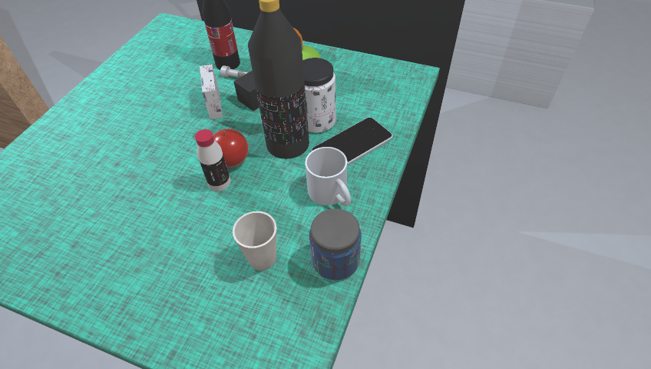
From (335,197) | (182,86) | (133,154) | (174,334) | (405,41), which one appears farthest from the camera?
(405,41)

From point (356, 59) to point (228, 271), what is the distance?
61.9 cm

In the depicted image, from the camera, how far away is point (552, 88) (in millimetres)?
2223

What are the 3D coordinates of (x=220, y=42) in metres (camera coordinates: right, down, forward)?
(-0.239, -0.322, 1.008)

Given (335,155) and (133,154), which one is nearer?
(335,155)

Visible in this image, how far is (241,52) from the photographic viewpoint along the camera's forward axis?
111.4cm

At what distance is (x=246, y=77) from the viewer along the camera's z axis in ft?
3.156

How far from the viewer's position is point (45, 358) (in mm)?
1567

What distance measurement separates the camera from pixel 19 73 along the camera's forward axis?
1.821 m

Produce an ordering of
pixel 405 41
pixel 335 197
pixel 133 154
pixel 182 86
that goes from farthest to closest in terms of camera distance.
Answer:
pixel 405 41 > pixel 182 86 > pixel 133 154 > pixel 335 197

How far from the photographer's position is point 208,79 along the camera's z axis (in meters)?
0.926

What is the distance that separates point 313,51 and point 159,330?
644 mm

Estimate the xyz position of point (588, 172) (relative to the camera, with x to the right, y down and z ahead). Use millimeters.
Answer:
(1210, -55, 2038)

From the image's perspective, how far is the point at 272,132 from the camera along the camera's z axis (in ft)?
2.722

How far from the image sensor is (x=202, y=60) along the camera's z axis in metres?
1.098

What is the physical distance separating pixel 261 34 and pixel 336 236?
33.2 centimetres

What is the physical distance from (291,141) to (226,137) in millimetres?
120

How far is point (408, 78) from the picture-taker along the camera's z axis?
103.1cm

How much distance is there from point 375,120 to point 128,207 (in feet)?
1.700

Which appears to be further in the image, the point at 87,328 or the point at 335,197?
the point at 335,197

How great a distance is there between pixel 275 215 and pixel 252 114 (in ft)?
0.920

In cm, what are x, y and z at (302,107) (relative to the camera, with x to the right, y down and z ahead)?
(-4.2, -14.0, 80.4)
